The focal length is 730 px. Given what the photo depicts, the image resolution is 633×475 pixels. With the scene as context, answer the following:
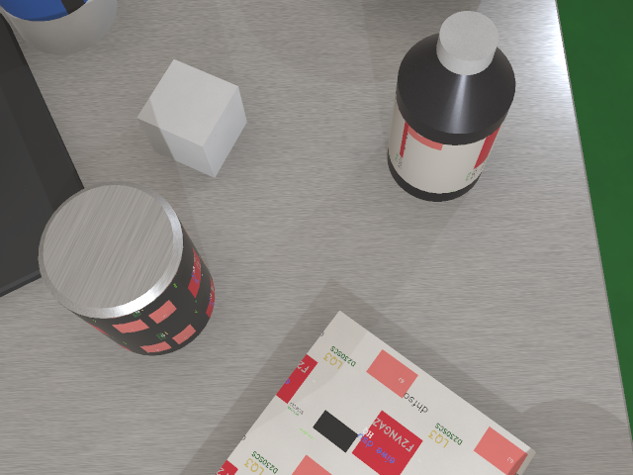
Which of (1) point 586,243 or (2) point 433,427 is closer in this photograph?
(2) point 433,427

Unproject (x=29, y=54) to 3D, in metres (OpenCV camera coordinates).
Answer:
(-0.211, -0.134, 0.543)

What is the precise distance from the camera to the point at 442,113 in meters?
0.40

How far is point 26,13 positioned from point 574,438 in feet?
1.47

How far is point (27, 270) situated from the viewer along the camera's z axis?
47.6 centimetres

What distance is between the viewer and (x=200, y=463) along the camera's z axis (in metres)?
0.44

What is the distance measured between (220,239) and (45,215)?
11.6 cm

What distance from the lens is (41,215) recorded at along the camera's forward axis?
1.604ft

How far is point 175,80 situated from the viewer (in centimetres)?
47.7

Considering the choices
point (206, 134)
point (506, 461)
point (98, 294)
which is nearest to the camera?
point (98, 294)

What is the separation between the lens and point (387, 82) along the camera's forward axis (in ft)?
1.73

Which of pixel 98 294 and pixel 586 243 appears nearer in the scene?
pixel 98 294

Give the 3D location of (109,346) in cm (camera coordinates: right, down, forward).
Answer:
(-13.1, 6.9, 46.8)

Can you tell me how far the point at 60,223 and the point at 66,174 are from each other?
13.0 cm

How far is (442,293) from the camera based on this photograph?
47.3 cm

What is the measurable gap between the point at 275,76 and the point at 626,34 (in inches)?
37.08

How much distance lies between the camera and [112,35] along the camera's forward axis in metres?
0.55
